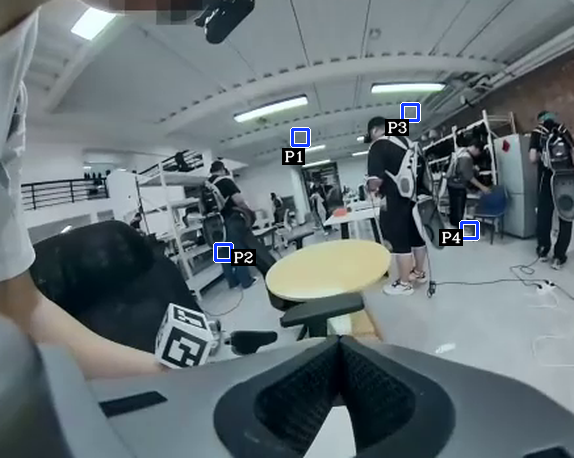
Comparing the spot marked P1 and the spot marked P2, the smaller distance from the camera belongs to the spot marked P2.
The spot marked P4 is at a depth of 2.51 metres.
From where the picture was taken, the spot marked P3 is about 3.89 metres away.
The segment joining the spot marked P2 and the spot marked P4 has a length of 4.06 metres.
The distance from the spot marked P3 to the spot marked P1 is 2.89 metres.
